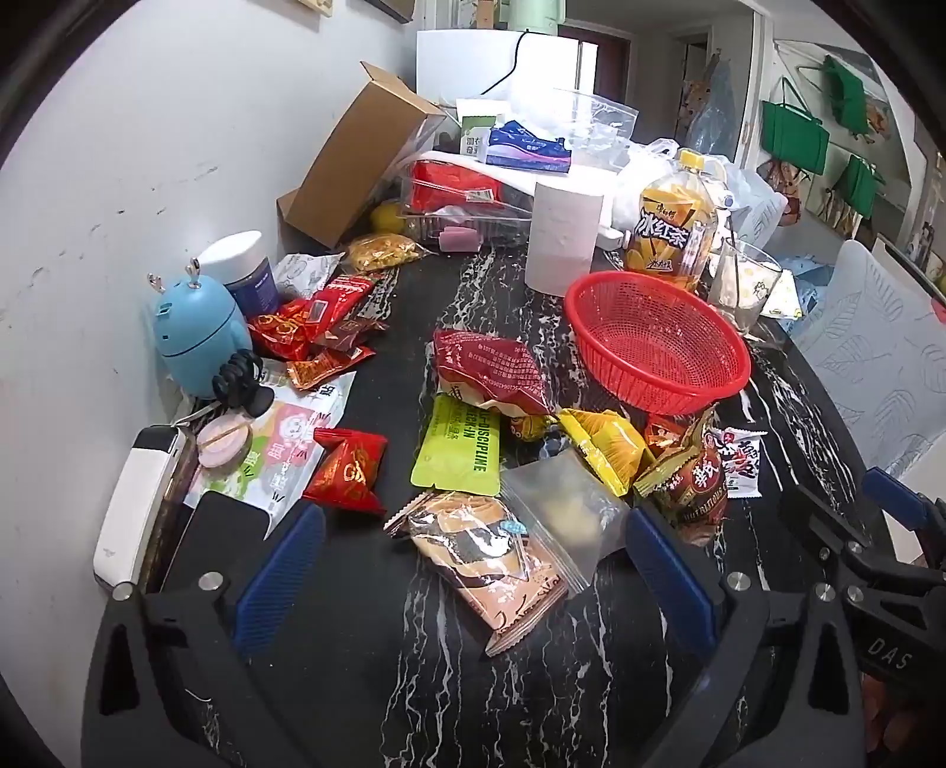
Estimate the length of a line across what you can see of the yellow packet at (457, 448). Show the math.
Real size: about 5.0 cm
Endpoints: (424, 438), (498, 461)
Size in pixels = sqrt((498 - 424)^2 + (461 - 438)^2) = 77 px
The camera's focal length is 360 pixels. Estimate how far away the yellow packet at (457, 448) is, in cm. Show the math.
Depth = focal length * real size / size in pixels = 360 * 5.0 / 77 = 23.4 cm
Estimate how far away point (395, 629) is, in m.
0.171
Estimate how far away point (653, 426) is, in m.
0.248
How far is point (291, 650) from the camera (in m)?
0.153
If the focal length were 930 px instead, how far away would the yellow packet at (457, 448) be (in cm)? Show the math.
Depth = focal length * real size / size in pixels = 930 * 5.0 / 77 = 60.4 cm
